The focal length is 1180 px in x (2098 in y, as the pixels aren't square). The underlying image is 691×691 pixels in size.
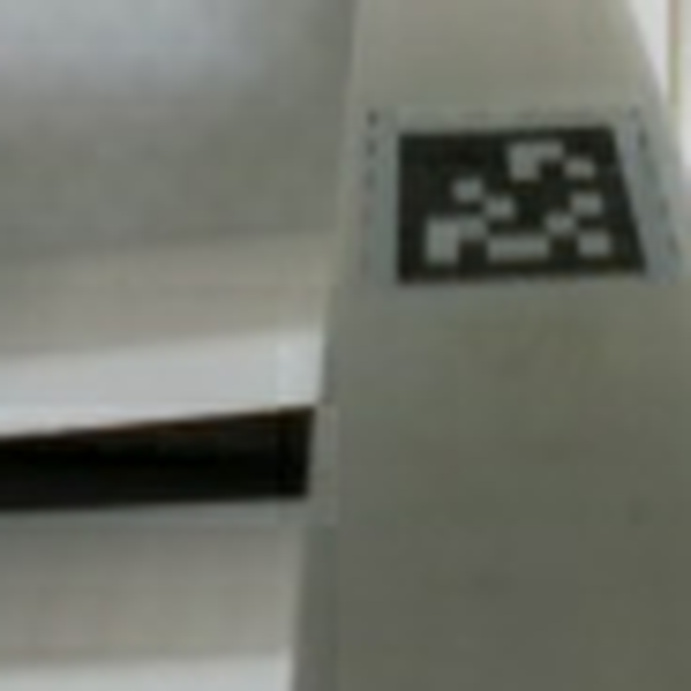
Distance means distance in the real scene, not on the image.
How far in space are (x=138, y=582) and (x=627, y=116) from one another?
104mm

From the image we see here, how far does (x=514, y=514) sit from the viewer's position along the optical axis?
2.90 inches

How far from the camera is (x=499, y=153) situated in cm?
11.0

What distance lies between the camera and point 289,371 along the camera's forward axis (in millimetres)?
177

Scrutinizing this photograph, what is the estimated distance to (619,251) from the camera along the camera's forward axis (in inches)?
3.80

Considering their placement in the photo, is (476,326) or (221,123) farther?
(221,123)

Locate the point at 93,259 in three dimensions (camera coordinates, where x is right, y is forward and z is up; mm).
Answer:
(-41, 199, 8)

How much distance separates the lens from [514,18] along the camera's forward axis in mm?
134

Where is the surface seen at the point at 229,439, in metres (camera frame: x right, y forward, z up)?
(-0.019, 0.200, -0.009)

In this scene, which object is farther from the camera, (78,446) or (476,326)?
(78,446)

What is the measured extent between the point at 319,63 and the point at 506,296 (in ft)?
0.336

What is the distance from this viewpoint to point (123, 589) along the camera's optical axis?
19.3 centimetres

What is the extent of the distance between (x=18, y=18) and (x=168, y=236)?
30mm

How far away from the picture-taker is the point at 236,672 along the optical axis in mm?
186

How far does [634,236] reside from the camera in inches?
3.86

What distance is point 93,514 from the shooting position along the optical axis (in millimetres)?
200

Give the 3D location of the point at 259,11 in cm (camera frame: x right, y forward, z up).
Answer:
(-1.4, 18.9, 3.0)

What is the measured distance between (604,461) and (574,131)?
0.039 meters

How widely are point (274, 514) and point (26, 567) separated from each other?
0.039 m

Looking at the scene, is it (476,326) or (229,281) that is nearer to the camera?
(476,326)

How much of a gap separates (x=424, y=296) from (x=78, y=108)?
0.115m
